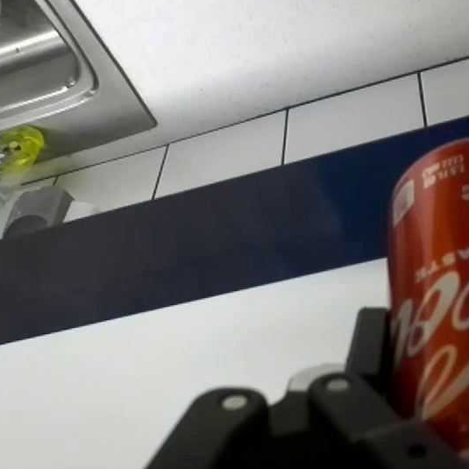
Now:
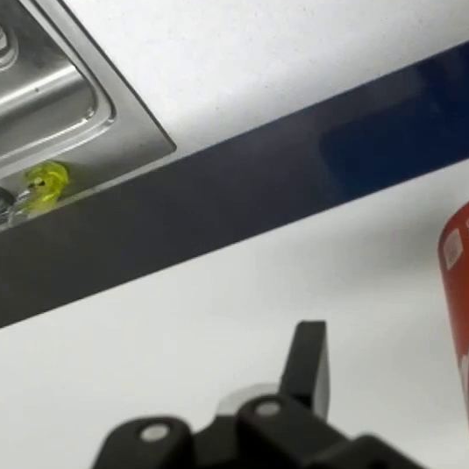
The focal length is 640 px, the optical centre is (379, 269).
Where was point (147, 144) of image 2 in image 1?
[128, 118]
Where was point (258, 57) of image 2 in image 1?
[246, 44]
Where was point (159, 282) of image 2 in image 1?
[155, 319]
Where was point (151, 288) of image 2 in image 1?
[146, 324]
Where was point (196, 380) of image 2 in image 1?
[178, 399]
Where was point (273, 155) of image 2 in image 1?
[265, 207]
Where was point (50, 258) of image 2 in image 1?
[50, 279]
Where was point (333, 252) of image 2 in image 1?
[314, 307]
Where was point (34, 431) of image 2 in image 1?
[21, 430]
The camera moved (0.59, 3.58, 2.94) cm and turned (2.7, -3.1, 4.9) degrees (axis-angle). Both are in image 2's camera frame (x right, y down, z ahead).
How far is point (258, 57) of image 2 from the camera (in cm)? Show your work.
Match in image 1: (246, 44)
Lens distortion: small
With the camera's turn undone = (246, 44) rotated by (-2.7, 3.1, -4.9) degrees = (266, 90)
Parallax in y = 90 − 57 = 33 px
Pixels from centre = 90 − 269 = -179 px
Depth = (focal length × move down − pixels from centre × move ahead) ÷ parallax = (640 × 3.58 − (-179) × 2.94) ÷ 33 = (2291.2 − (-526.26)) ÷ 33 = 2817.46 ÷ 33 = 85.4 cm
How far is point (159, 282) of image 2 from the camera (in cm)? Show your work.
Match in image 1: (155, 319)
Lens distortion: small
With the camera's turn undone = (155, 319) rotated by (-2.7, 3.1, -4.9) degrees = (198, 366)
Parallax in y = 366 − 282 = 84 px
Pixels from centre = 366 − 269 = 97 px
Depth = (focal length × move down − pixels from centre × move ahead) ÷ parallax = (640 × 3.58 − 97 × 2.94) ÷ 84 = (2291.2 − 285.18) ÷ 84 = 2006.02 ÷ 84 = 23.9 cm
